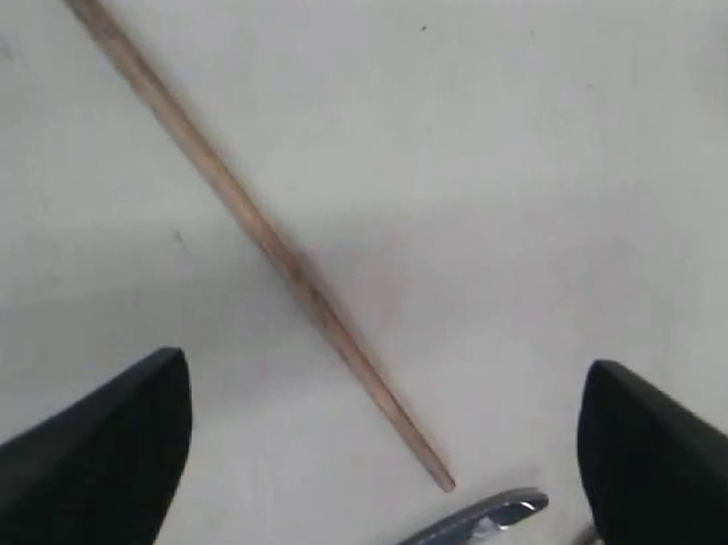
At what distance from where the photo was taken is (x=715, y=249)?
0.908 ft

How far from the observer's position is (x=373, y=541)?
0.830ft

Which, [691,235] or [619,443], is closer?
[619,443]

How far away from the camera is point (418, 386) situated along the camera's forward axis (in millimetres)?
235

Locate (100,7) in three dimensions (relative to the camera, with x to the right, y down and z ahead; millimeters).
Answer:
(-61, -61, 150)

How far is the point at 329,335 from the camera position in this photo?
21.1 centimetres

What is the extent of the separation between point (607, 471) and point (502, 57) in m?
0.133

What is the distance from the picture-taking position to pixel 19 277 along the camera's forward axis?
0.535 ft

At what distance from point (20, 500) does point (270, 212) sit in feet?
0.403

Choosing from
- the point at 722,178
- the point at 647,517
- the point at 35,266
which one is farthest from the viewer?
the point at 722,178

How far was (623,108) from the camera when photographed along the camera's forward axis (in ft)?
0.748

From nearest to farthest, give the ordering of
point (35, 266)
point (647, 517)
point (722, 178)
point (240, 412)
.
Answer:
point (647, 517), point (35, 266), point (240, 412), point (722, 178)

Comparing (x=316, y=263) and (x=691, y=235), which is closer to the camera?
(x=316, y=263)

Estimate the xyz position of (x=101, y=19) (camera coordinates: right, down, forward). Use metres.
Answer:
(-0.061, -0.059, 0.151)

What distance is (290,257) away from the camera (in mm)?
194

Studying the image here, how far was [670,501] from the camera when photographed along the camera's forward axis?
9.2 cm

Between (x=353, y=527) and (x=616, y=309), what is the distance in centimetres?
13.2

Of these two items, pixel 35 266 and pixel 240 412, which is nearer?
pixel 35 266

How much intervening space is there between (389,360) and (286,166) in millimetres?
79

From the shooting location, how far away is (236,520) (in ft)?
0.723

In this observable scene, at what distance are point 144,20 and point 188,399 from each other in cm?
9.1

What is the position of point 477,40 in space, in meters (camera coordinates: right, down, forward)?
(0.034, -0.070, 0.195)

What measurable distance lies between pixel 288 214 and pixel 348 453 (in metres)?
0.092
